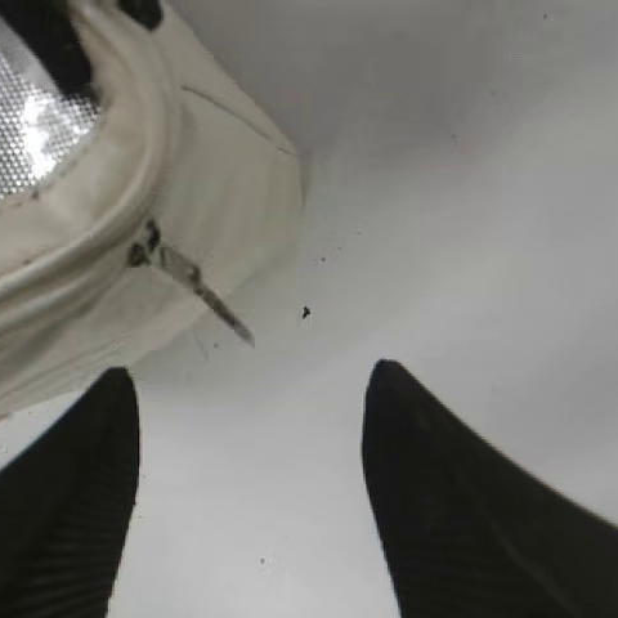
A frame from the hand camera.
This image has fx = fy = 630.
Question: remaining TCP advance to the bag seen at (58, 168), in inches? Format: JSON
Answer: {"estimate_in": 0.6}

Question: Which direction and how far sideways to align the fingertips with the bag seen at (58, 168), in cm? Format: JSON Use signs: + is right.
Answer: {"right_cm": -3.5}

